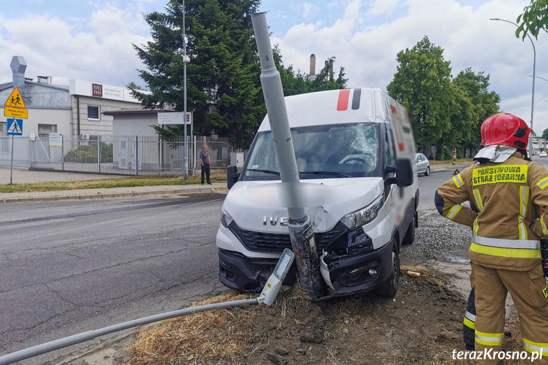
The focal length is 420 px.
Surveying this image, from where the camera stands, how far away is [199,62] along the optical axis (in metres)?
22.0

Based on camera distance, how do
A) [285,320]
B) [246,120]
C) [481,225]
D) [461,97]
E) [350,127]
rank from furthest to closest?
[461,97]
[246,120]
[350,127]
[285,320]
[481,225]

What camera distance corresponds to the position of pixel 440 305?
413 centimetres

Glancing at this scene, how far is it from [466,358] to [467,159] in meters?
65.3

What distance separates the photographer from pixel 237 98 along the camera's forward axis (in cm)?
2198

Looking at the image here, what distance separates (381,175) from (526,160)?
4.99 feet

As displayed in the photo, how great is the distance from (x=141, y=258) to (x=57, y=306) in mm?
1847

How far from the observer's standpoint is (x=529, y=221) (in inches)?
109

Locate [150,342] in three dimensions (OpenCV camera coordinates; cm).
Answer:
(-100, 130, 337)

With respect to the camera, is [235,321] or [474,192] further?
[235,321]

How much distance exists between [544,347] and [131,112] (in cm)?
2828

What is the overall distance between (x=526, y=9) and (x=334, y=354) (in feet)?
15.1

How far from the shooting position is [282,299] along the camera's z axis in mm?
3750

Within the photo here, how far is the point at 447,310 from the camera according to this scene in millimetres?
4008

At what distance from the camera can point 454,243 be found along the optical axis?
7316 mm

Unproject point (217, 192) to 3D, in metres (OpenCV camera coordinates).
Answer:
(-2.32, 0.42, 17.02)

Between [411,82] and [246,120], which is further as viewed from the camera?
[411,82]

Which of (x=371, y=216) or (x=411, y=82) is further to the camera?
(x=411, y=82)

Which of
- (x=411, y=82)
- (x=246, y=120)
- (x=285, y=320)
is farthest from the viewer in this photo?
(x=411, y=82)

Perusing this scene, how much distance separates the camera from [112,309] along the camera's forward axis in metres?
4.43

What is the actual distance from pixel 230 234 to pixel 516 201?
7.88 feet

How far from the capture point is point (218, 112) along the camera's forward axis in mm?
23125

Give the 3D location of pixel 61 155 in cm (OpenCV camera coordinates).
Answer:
(-1353, -170, 2641)
